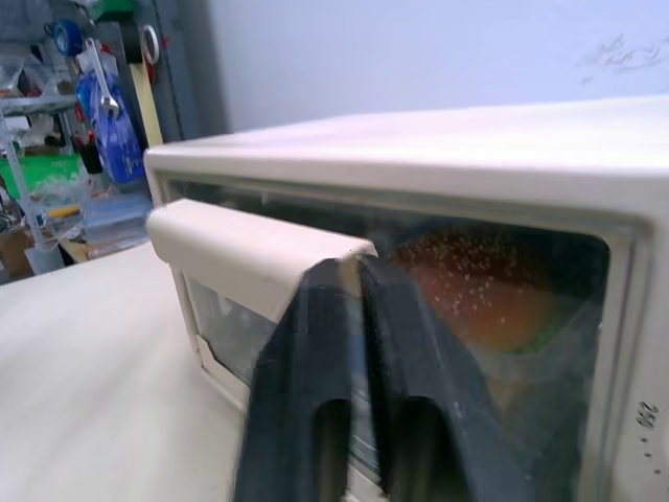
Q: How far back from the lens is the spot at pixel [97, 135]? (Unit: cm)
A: About 107.0 cm from the camera.
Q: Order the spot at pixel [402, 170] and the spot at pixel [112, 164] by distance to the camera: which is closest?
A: the spot at pixel [402, 170]
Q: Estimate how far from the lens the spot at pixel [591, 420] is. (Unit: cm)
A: Approximately 11.7 cm.
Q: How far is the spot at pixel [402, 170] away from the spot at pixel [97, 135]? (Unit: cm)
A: They're about 116.2 cm apart.
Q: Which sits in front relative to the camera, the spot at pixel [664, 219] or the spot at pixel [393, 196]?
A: The spot at pixel [664, 219], by the look of it.
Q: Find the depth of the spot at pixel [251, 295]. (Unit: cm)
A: It's about 14.2 cm away.
